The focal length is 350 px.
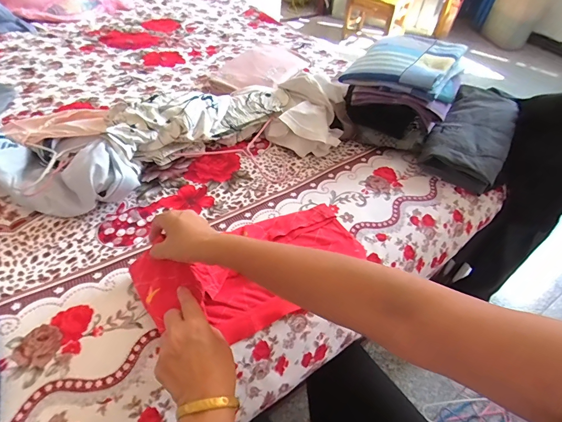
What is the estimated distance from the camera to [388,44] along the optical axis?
0.777 metres

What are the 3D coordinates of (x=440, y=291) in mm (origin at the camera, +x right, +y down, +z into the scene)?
(140, 70, 307)

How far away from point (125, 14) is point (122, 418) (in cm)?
123.0

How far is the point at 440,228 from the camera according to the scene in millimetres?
613

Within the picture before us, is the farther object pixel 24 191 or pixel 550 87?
pixel 550 87

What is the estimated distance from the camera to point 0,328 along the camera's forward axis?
42.6 centimetres

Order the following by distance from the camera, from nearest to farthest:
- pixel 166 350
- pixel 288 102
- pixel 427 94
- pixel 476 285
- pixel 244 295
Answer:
pixel 166 350 → pixel 244 295 → pixel 427 94 → pixel 288 102 → pixel 476 285

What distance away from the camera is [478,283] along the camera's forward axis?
2.908 feet

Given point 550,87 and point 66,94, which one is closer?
point 66,94

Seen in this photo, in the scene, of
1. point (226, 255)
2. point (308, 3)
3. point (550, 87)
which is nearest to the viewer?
point (226, 255)

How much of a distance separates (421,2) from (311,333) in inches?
86.28

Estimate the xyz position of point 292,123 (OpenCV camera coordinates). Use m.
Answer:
(0.023, -0.179, 0.712)

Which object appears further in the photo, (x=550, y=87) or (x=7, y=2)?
(x=550, y=87)

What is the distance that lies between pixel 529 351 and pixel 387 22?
7.071 ft

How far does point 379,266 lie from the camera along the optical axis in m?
0.344

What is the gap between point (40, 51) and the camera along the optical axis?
940mm

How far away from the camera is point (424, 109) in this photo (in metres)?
0.680

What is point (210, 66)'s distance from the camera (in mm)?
986

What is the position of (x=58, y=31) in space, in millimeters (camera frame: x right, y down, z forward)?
(-655, -529, 1026)

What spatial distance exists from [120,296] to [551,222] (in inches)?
31.36

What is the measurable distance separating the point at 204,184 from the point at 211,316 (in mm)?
276

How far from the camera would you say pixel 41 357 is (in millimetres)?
406

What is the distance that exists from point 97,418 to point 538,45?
108.21 inches
